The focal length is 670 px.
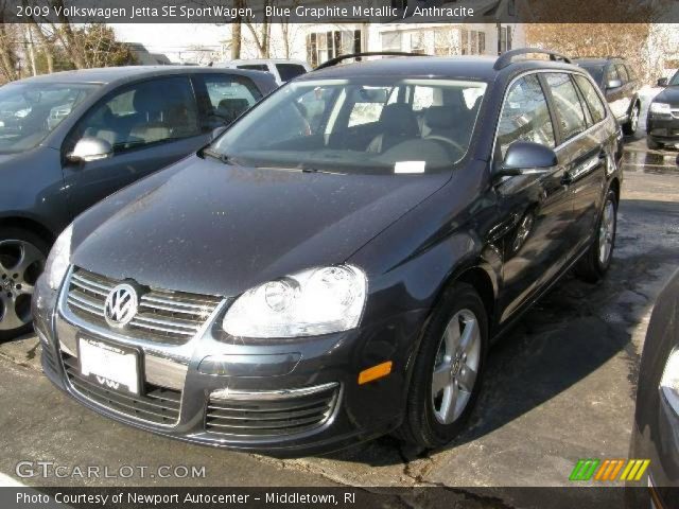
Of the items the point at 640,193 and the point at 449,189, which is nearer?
the point at 449,189

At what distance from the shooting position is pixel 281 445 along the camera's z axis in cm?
240

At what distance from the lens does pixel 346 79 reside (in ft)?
13.1

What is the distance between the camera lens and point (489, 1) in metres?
26.9

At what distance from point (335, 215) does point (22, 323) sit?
8.27 feet

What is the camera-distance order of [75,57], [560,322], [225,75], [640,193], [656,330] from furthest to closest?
[75,57], [640,193], [225,75], [560,322], [656,330]

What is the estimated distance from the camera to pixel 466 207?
2.92 metres

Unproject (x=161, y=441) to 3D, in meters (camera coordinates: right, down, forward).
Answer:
(-0.81, 0.85, 3.03)

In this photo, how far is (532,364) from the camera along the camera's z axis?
3723 millimetres

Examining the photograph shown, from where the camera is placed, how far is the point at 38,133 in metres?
4.50

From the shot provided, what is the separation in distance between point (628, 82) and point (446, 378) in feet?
43.3

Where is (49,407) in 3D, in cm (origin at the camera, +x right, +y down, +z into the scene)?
(-147, 78, 338)

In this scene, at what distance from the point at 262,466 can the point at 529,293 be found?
1725 millimetres

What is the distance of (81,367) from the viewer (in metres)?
2.67

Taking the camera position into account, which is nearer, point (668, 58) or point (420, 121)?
point (420, 121)

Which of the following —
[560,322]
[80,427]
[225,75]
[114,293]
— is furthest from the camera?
[225,75]

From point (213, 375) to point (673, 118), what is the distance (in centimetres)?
1134

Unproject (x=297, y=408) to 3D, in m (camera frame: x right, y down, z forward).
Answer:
(-0.15, 0.55, 2.39)

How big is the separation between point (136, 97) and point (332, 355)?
3.39 meters

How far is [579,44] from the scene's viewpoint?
22.5 metres

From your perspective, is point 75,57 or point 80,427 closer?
point 80,427

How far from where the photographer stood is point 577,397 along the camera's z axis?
337 cm

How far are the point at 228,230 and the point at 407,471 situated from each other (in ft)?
4.13
